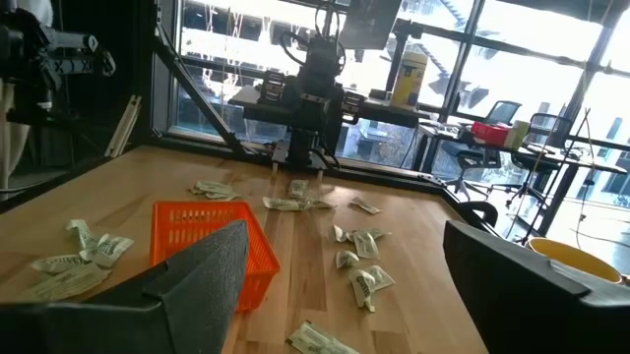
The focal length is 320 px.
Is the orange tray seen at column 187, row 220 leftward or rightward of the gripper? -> left
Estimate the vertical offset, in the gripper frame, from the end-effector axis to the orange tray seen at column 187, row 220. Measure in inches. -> 5.1 down
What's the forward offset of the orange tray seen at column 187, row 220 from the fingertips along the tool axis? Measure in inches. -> 9.9
